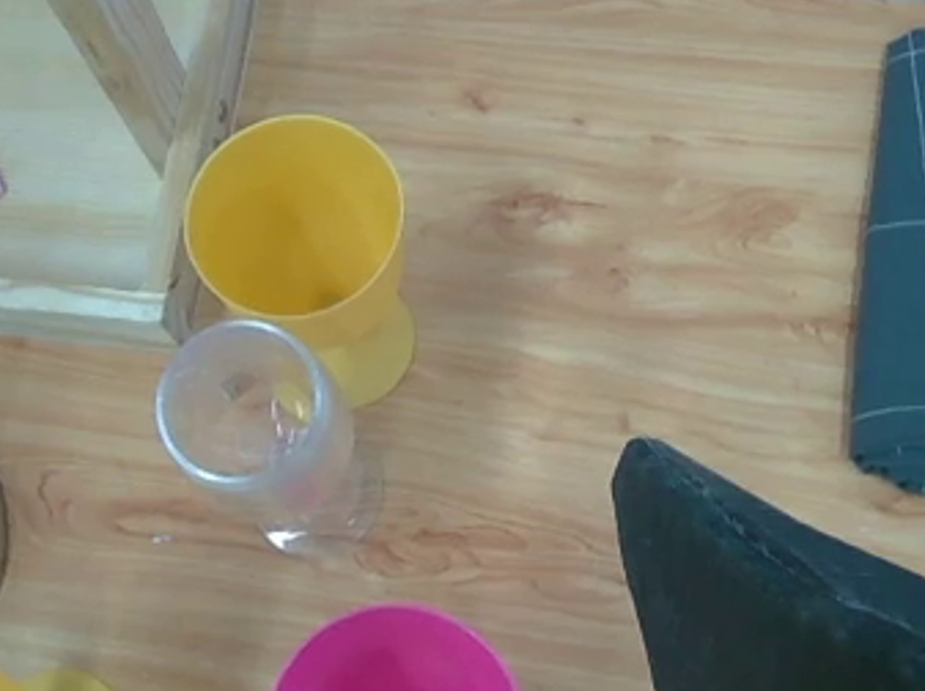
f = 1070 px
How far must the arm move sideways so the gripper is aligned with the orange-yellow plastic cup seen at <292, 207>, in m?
left 0.016 m

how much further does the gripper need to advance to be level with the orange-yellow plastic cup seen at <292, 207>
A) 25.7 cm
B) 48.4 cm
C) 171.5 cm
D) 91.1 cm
A

